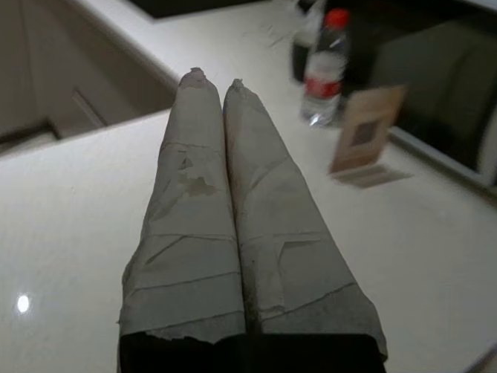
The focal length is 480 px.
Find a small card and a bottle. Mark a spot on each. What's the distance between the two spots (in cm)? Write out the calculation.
Small card: at (374, 104), depth ~ 71.6 cm
Bottle: at (327, 59), depth ~ 81.3 cm
Offset across the image ~ 9.1 cm
Depth offset = 81.3 - 71.6 = 9.7 cm
Distance = sqrt(offset across the image**2 + depth offset**2) = sqrt(9.1**2 + 9.7**2) = 13.3 cm
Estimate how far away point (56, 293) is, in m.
0.552
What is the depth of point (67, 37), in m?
1.594
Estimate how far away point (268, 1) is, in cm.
139.5
